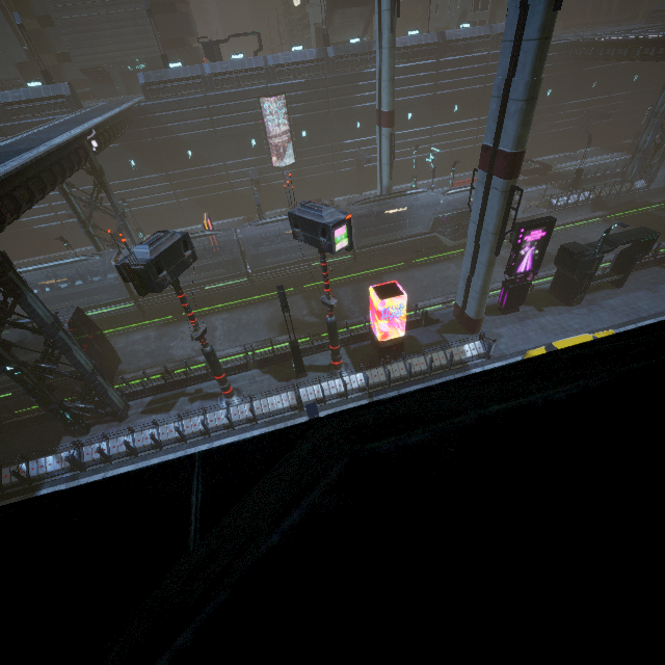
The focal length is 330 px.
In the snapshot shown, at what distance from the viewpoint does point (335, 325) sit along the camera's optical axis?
1703cm

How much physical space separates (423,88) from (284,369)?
115 ft

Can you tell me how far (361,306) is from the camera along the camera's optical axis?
25.7 m

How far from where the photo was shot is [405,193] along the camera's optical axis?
25.5m

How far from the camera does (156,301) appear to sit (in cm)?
2462

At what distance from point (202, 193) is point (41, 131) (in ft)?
55.5

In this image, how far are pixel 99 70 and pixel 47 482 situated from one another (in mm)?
43686

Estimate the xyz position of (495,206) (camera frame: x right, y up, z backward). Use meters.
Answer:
(7.64, 5.93, -15.62)

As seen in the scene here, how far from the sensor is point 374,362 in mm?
19656

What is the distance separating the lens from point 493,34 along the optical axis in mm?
34812

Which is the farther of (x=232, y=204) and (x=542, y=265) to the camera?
(x=232, y=204)

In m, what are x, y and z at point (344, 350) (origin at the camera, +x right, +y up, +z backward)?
(0.74, -1.13, -20.62)

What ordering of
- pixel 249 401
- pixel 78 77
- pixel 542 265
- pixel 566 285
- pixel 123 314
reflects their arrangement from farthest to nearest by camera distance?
pixel 78 77, pixel 542 265, pixel 123 314, pixel 566 285, pixel 249 401

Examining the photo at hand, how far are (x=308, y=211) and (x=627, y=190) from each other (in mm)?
37734

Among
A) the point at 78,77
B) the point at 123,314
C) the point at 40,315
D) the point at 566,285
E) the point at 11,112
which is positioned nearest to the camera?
the point at 40,315

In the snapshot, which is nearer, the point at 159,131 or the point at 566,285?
the point at 566,285

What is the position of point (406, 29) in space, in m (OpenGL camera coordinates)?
(13.30, 54.23, -59.53)

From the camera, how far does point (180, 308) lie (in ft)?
84.1

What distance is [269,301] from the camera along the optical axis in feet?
89.9

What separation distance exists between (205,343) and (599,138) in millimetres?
57936

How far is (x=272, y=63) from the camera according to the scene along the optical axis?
31.9m

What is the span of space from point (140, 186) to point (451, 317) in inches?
1345

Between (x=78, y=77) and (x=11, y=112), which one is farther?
(x=78, y=77)
